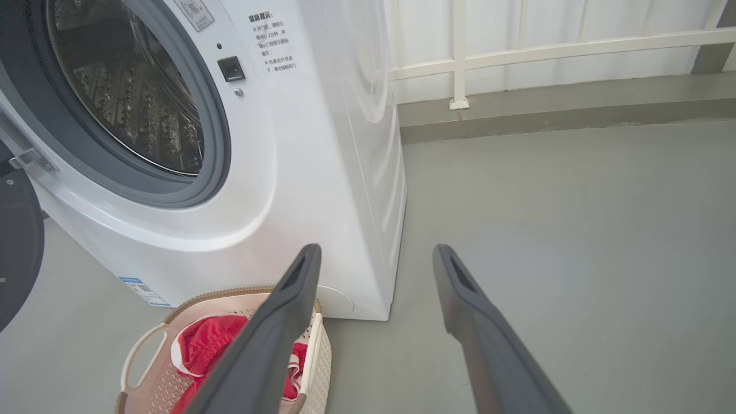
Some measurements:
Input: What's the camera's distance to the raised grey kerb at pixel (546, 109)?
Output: It's roughly 89.8 cm from the lens.
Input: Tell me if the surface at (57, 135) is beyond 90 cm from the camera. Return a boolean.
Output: False
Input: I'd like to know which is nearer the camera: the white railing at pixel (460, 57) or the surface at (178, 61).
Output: The closer one is the surface at (178, 61).
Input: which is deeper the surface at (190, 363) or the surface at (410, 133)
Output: The surface at (410, 133), I'd say.
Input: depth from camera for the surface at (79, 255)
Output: Looks like 90.9 cm.
